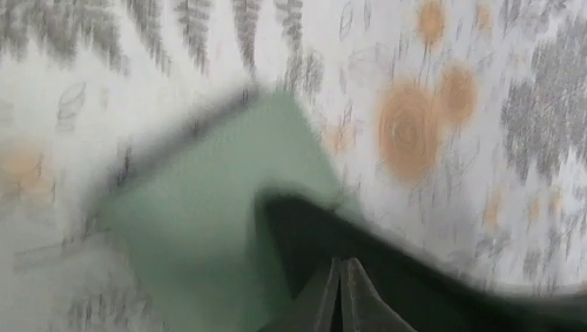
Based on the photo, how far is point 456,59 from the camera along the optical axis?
24.8cm

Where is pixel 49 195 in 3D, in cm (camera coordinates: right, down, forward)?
(-6.4, 0.8, 14.1)

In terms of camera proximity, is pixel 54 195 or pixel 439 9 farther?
pixel 439 9

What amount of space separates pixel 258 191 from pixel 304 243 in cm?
2.5

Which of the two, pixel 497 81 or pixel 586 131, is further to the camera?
pixel 586 131

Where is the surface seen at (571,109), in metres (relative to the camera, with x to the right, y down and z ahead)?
(0.186, -0.038, 0.322)

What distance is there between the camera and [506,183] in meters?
0.275

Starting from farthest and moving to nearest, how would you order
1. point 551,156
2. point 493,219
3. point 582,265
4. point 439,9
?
point 582,265 → point 551,156 → point 493,219 → point 439,9

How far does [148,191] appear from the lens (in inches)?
5.93

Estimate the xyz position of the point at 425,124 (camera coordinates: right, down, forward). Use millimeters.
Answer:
(62, -19, 233)

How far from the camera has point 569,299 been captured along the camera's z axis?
163mm

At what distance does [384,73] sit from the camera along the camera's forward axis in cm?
21.8

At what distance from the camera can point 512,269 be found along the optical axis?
0.911 ft

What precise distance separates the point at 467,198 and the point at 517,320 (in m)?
0.128

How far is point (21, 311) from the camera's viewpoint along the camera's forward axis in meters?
0.136

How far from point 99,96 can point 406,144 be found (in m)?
0.130

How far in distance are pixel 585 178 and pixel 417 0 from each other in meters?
0.200

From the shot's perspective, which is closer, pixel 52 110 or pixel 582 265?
pixel 52 110

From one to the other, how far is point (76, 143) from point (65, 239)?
0.026 metres

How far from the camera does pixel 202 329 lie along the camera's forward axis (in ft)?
0.528

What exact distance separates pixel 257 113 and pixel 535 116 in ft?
0.664

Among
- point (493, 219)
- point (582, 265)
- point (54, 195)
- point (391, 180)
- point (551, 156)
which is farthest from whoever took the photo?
point (582, 265)

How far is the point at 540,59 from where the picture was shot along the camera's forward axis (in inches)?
11.74
